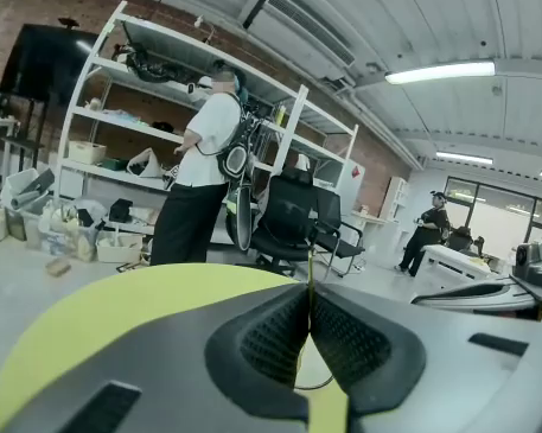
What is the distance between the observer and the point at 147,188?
6.943 feet

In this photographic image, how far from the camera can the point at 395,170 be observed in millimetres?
4415

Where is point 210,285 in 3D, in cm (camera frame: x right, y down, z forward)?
(-14.8, 16.5, 42.9)

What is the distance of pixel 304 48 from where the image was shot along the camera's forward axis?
1.79 m

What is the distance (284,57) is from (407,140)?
3855mm

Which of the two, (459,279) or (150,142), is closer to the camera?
(459,279)

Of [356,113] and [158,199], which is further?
[356,113]

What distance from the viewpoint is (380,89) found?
2405mm

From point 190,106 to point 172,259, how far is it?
1.87 m

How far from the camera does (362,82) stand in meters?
2.31

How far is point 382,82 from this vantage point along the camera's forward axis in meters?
2.00

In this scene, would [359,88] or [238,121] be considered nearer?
[238,121]

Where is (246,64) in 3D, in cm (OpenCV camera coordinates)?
(-32.5, -152.7, 148.9)

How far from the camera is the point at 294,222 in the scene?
193.1 centimetres

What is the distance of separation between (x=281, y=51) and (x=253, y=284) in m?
3.03

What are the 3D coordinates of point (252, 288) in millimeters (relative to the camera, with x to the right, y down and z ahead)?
(-52, 186, 460)

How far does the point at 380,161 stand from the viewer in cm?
400.4

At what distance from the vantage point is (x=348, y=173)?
8.750 feet

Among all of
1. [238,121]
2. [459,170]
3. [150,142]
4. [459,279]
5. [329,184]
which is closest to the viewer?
[238,121]

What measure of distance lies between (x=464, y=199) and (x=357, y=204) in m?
3.49

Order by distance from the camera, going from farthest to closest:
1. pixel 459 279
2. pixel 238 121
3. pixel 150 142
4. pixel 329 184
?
pixel 329 184
pixel 150 142
pixel 459 279
pixel 238 121

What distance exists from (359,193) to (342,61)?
3048 millimetres

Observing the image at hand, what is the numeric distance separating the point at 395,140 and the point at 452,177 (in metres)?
2.54
